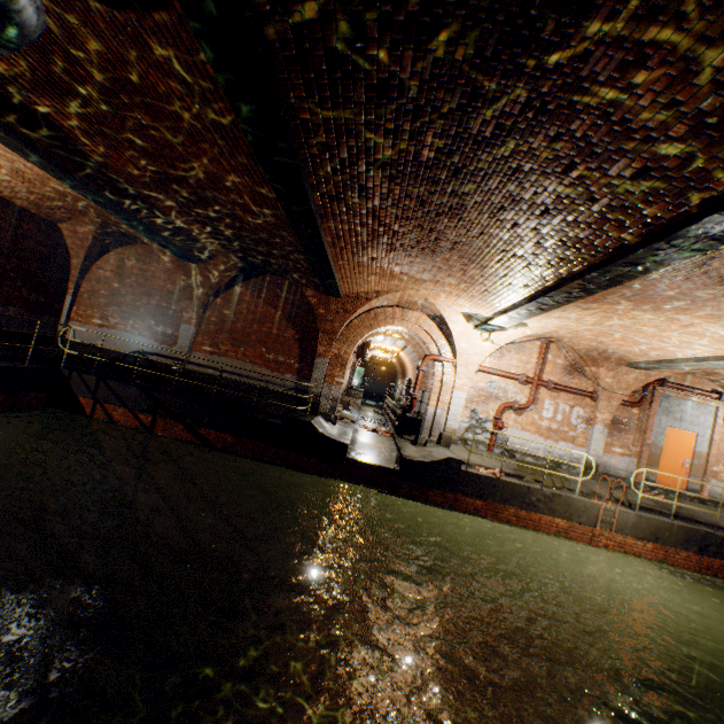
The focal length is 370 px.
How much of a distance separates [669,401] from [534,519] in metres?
6.95

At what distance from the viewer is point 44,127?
19.2ft

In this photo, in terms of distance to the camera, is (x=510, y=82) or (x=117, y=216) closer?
(x=510, y=82)

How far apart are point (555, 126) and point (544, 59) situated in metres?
0.78

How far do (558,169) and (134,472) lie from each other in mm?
12560

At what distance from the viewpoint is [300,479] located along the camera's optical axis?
35.7ft

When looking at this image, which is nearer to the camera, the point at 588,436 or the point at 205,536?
the point at 205,536

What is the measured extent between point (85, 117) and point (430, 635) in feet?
44.7

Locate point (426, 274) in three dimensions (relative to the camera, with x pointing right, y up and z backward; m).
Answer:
(1.60, 2.18, -9.18)

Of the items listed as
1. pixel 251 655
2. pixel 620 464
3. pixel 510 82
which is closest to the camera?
pixel 510 82

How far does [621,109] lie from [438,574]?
441 inches

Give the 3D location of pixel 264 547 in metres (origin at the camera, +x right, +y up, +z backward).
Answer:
(-2.87, -5.47, -10.79)

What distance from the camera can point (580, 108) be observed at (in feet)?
11.1

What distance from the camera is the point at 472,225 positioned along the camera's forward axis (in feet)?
19.9

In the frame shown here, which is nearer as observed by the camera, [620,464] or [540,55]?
[540,55]

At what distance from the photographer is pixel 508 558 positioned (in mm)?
10653

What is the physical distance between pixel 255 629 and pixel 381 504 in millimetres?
4478

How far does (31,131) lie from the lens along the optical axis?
19.5 ft

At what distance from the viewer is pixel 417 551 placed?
10.7 meters

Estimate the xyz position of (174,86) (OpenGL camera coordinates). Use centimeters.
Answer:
(-217, 319, -424)

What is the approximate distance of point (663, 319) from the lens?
823 centimetres

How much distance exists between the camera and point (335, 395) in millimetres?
13271

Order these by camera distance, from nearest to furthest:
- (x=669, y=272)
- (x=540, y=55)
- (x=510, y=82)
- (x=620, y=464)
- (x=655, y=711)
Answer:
1. (x=540, y=55)
2. (x=510, y=82)
3. (x=669, y=272)
4. (x=655, y=711)
5. (x=620, y=464)
